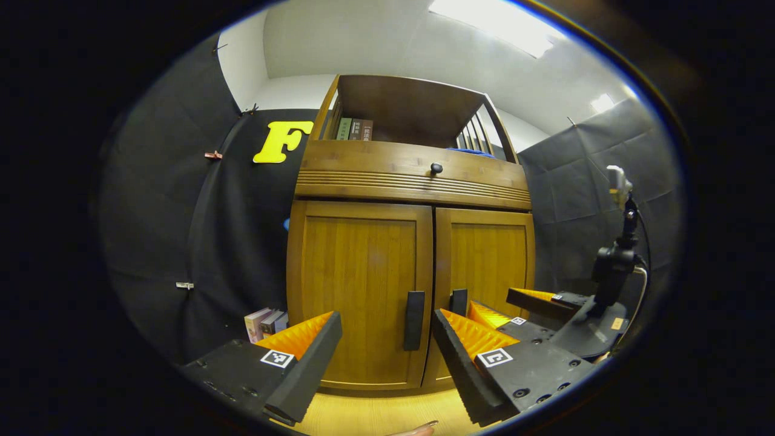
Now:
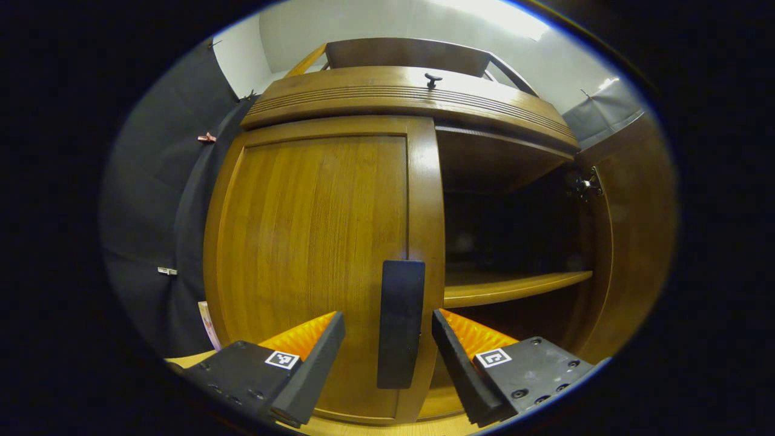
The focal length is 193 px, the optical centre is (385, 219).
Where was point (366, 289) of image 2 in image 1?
[396, 302]
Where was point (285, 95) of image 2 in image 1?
[328, 169]
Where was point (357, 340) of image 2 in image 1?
[390, 327]
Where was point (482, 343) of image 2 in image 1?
on the gripper
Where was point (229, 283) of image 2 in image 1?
[309, 306]
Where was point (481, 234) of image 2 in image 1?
hidden
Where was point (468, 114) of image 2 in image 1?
[457, 201]
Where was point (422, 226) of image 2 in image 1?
[422, 273]
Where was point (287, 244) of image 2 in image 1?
[353, 283]
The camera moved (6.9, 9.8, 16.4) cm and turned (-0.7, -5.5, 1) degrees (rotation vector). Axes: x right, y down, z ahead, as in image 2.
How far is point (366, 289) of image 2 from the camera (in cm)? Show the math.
Same point in image 1: (396, 302)
Lens distortion: too large to triangulate
Estimated depth ≈ 15.6 cm
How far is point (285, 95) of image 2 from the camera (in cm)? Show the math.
Same point in image 1: (328, 169)
Lens distortion: too large to triangulate
Estimated depth ≈ 20.5 cm
